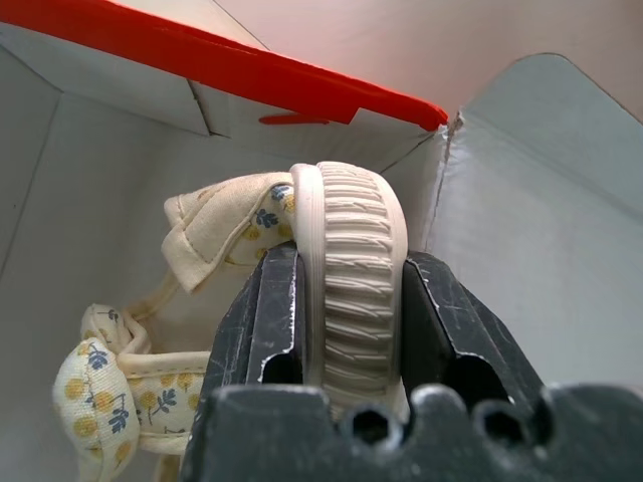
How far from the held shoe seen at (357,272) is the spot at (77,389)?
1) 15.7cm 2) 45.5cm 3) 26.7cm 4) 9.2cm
4
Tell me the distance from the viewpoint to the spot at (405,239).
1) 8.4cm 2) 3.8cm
1
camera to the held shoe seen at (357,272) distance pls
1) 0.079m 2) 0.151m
1
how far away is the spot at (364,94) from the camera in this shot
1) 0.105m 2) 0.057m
1
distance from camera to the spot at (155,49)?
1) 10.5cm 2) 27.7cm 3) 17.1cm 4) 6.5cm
1
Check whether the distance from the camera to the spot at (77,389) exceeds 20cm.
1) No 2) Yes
1
